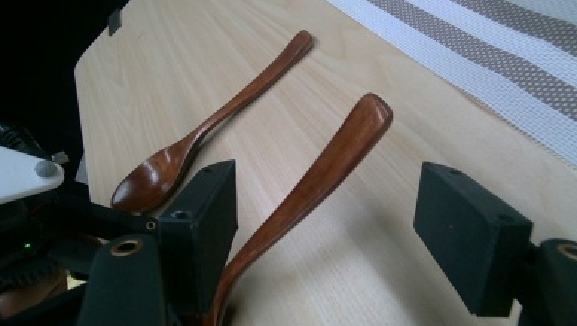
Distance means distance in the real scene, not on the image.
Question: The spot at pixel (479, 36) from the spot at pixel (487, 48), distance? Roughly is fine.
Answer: about 1 centimetre

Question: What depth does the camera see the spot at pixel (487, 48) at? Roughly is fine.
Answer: about 15 centimetres

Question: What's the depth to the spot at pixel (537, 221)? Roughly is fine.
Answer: about 12 centimetres

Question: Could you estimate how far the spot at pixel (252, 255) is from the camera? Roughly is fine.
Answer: about 15 centimetres

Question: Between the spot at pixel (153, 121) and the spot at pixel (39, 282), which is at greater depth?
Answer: the spot at pixel (153, 121)

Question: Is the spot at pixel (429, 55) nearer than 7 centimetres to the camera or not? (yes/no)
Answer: no

